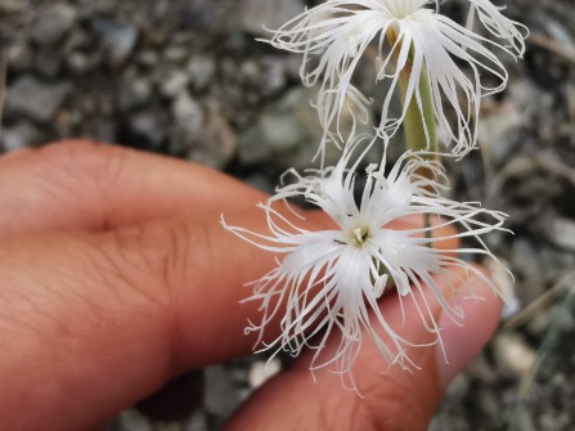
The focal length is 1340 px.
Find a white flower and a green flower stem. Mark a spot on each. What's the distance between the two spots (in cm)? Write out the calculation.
White flower: pixel (359, 257), depth ≈ 17.9 cm
Green flower stem: pixel (418, 122), depth ≈ 17.6 cm
Offset across the image ≈ 2.0 cm
Depth offset = 17.9 - 17.6 = 0.3 cm
Straight-line distance = √(offset across the image² + depth offset²) = √(2.0² + 0.3²) = 2.0 cm
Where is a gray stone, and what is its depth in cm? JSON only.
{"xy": [288, 133], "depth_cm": 27.9}
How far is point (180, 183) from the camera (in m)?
0.242
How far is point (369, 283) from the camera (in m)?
0.177
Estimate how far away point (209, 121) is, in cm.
28.5
